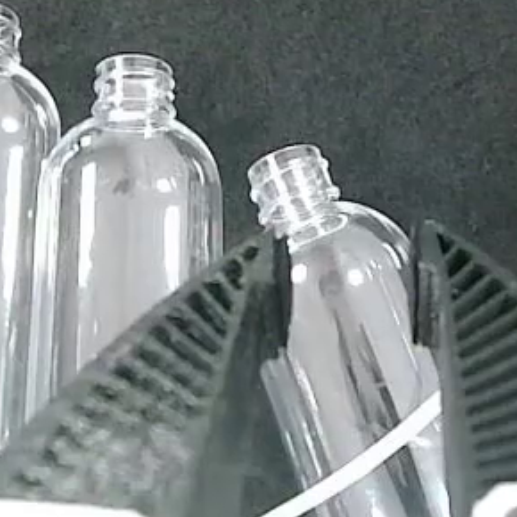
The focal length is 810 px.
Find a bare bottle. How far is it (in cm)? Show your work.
Pixel: (129, 191)
Edges: (41, 229), (221, 239)
Size in pixels = sqrt((221 - 41)^2 + (239 - 229)^2) = 180 px
Physical size ≈ 4.0 cm
Depth = focal length * physical size / size in pixels = 810 * 4.0 / 180 = 18.0 cm
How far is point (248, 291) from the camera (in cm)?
11.7
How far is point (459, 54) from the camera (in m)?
0.21
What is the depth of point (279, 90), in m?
0.21
